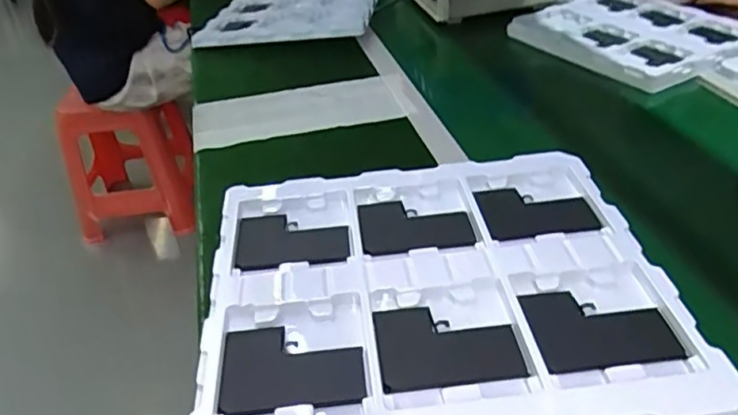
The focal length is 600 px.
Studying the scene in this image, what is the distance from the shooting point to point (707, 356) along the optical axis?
1.191 ft

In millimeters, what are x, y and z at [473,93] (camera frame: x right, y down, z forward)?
(200, -217, 1154)

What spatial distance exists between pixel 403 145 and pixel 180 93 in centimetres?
95.4

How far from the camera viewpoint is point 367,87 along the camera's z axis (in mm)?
978

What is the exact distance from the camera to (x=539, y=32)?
1095 mm

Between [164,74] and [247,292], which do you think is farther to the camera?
[164,74]

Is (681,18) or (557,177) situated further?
(681,18)

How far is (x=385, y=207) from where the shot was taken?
1.716 ft

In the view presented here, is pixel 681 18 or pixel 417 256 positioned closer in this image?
pixel 417 256

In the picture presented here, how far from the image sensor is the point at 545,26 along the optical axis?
43.38 inches

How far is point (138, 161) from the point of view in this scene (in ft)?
6.807

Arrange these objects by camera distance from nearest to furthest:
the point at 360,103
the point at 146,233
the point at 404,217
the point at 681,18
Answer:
1. the point at 404,217
2. the point at 360,103
3. the point at 681,18
4. the point at 146,233

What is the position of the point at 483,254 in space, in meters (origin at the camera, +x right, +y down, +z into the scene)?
(0.086, 0.035, 0.452)

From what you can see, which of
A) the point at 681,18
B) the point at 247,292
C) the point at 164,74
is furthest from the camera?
the point at 164,74

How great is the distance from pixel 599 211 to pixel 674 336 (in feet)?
0.440

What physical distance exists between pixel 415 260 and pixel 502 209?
10.0 centimetres

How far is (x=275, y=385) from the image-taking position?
37.0 cm

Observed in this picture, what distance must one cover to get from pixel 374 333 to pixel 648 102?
69.2 cm

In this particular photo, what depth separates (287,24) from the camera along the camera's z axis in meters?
1.189

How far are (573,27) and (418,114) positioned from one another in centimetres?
40.5

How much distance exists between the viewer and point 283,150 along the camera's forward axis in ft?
2.806

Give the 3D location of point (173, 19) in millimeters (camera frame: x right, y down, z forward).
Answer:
(-542, -520, 1671)

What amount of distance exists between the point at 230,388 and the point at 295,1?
3.269 ft
